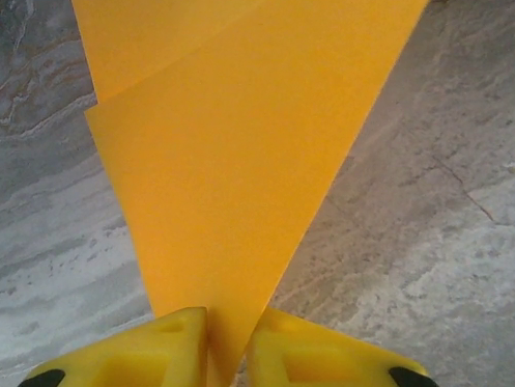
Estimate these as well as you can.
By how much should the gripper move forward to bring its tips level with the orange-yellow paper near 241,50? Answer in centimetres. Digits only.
4.2
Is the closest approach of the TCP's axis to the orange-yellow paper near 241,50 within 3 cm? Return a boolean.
false
